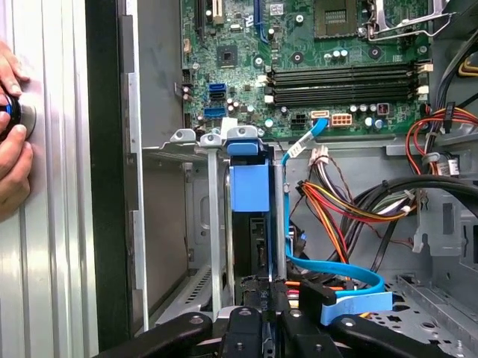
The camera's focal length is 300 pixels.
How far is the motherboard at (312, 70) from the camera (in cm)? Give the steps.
Physical size: about 23.6 cm
Edges: (183, 70), (429, 70)
Apparent size = 429 - 183 = 246 px
Distance = focal length * physical size / apparent size = 300 * 23.6 / 246 = 28.8 cm
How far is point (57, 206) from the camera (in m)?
0.354
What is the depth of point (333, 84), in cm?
29.2
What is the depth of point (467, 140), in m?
0.224
